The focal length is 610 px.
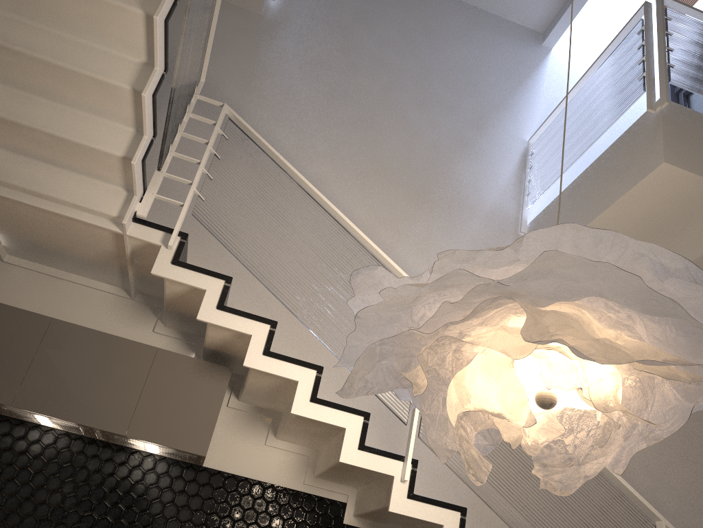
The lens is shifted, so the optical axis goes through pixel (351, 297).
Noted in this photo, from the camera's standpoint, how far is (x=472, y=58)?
228 inches

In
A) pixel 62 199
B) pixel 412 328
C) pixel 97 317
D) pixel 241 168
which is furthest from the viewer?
pixel 97 317

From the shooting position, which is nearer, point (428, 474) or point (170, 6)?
point (170, 6)

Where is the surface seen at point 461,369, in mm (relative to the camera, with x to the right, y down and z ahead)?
(305, 199, 1680)

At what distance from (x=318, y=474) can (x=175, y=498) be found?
845 mm

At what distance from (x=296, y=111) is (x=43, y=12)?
8.02ft

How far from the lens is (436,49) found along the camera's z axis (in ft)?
18.7

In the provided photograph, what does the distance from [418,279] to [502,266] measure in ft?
0.88

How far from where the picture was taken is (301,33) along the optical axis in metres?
5.31

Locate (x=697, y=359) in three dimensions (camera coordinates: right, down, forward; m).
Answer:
(0.74, 0.13, 1.30)

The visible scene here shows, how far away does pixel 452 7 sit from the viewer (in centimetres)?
599

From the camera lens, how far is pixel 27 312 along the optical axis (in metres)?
3.41

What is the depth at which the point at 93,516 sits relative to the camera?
3397 millimetres

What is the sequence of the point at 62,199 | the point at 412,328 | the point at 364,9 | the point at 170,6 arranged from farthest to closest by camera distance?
the point at 364,9
the point at 62,199
the point at 170,6
the point at 412,328

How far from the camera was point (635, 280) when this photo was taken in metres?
1.10

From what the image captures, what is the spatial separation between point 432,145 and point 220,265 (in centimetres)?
216

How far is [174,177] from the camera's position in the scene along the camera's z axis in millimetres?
3323

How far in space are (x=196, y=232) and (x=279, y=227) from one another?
1.14 metres

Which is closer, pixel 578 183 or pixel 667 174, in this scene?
pixel 667 174

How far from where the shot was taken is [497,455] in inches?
126

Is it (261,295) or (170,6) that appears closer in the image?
(170,6)

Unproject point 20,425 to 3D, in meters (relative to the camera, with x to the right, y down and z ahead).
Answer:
(-1.89, 0.73, 3.48)

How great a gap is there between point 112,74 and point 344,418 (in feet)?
6.46
